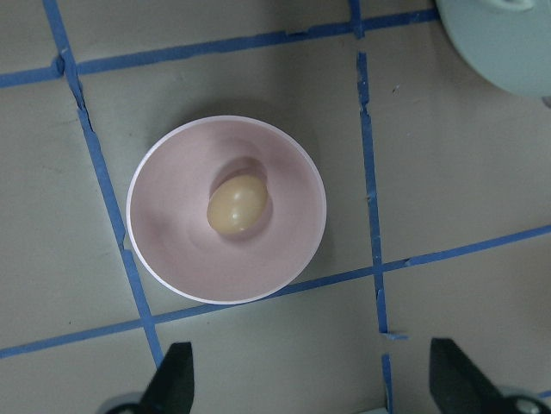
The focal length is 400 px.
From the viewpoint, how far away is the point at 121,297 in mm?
380

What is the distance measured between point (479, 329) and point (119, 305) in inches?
15.90

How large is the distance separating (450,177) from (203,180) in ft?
0.802

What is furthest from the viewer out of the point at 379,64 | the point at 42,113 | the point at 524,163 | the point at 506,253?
the point at 506,253

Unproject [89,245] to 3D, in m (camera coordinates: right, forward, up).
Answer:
(-0.170, 0.359, -0.033)

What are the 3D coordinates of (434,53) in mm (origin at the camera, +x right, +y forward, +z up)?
(141, 360, 140)

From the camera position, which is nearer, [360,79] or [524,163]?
[360,79]

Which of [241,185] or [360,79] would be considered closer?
[241,185]

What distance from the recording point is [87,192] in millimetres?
345

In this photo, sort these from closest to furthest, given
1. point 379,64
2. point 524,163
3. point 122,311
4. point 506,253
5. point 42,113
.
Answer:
point 42,113 → point 379,64 → point 122,311 → point 524,163 → point 506,253

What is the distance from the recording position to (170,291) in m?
0.388

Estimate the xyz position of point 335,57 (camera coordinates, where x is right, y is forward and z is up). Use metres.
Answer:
(0.050, 0.346, 0.131)

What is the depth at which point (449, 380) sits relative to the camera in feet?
0.423

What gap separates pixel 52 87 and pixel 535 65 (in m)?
0.365

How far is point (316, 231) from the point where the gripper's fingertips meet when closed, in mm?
166

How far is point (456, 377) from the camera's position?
4.86 inches

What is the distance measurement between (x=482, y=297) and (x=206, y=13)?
1.354 ft

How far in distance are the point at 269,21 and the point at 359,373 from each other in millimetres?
381

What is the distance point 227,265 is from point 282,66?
0.179m

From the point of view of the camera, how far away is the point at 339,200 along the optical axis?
0.389 meters

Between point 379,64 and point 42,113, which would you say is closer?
point 42,113

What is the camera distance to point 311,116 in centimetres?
35.8

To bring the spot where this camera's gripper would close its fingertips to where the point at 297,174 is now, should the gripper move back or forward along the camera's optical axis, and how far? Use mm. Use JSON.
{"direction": "forward", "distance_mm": 170}

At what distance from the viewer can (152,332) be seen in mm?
398

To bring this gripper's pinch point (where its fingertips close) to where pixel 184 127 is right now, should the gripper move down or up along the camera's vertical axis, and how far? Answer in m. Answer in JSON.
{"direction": "up", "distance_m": 0.114}

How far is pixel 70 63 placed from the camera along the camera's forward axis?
0.311 meters

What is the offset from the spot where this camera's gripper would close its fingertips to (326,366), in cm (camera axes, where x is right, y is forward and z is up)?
(4.3, 28.9, -11.9)
